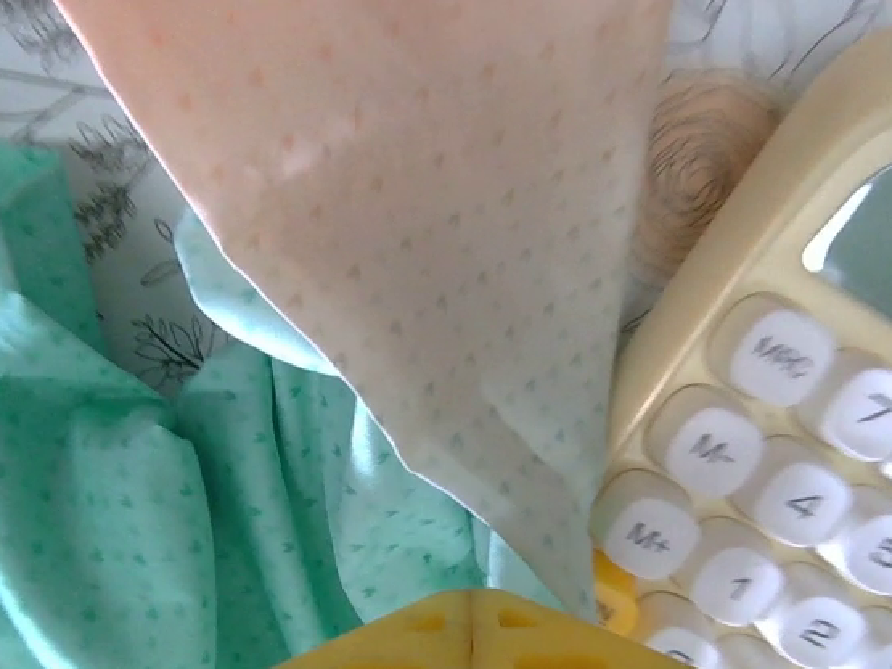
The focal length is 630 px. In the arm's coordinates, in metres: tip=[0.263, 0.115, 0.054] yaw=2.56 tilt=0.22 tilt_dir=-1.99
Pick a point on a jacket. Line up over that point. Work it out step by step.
Jacket: pixel (426, 238)
Where the gripper would land: (473, 545)
Error right in the image ≈ -0.005 m
Error up in the image ≈ 0.055 m
Image right, in the arm's axes = (cos(yaw), sin(yaw)) = (cos(2.56), sin(2.56)) = (-0.836, 0.549)
Image up, in the arm's axes = (-sin(yaw), cos(yaw)) = (-0.549, -0.836)
Move = error right · image right + error up · image up = -0.005 · (-0.836, 0.549) + 0.055 · (-0.549, -0.836) = (-0.026, -0.049) m
Target = tip + move = (0.263, 0.115) + (-0.026, -0.049) = (0.237, 0.066) m
Length of the move = √((-0.026)² + (-0.049)²) = 0.055 m
Lined up to begin with (within 0.02 m)? 0.055 ≥ 0.02, so no
